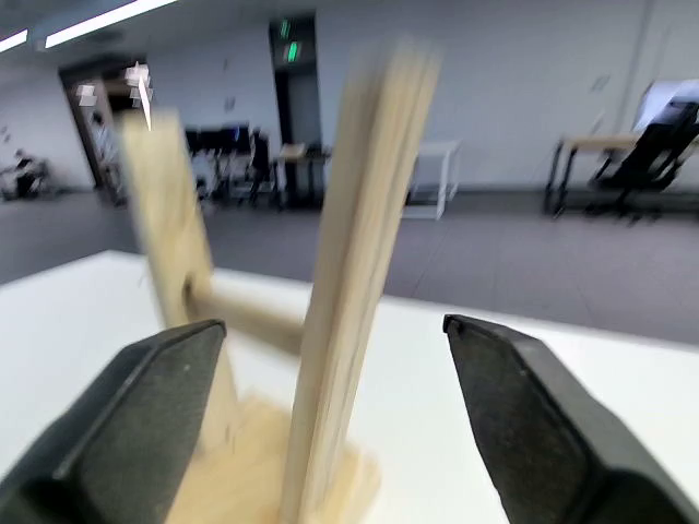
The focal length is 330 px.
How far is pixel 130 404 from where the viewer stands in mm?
59

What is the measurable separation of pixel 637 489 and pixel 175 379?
0.09m

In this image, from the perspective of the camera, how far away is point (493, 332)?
0.07m

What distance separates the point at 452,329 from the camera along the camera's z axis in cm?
9.5

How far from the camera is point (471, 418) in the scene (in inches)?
3.39

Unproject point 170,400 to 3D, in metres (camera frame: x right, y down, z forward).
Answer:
(-0.038, 0.025, 0.072)

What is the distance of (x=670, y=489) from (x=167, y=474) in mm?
88

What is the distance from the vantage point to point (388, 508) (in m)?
0.20

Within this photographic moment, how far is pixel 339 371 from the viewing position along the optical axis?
120 mm

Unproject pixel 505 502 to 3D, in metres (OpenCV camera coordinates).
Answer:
(0.033, 0.046, 0.070)

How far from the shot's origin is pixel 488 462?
7.7 centimetres

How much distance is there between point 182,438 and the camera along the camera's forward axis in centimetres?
7.8

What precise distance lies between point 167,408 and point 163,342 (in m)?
0.01

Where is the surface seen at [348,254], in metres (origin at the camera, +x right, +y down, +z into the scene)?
(0.001, -0.009, 0.098)

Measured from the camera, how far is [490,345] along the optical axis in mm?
76
